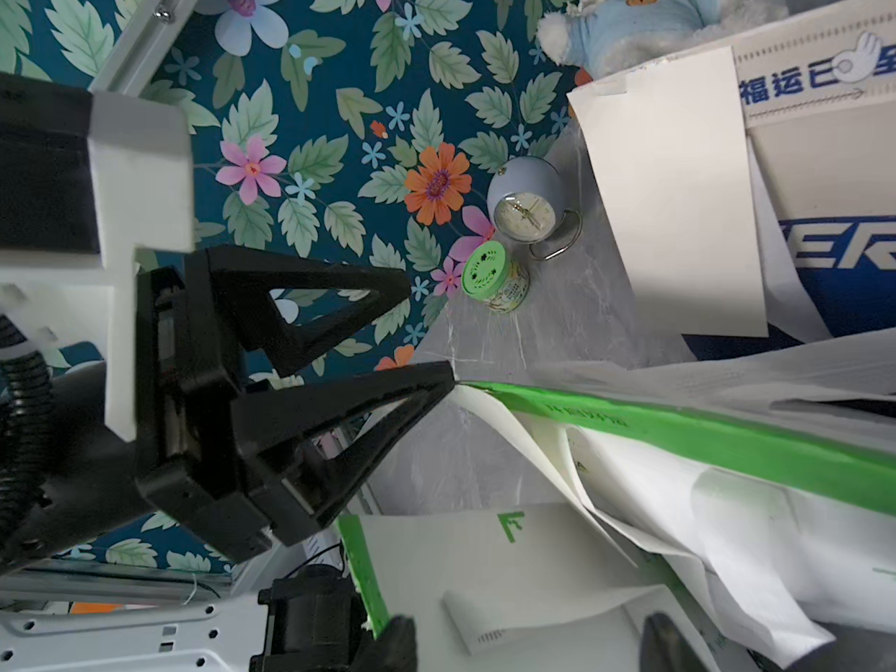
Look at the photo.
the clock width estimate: 11 centimeters
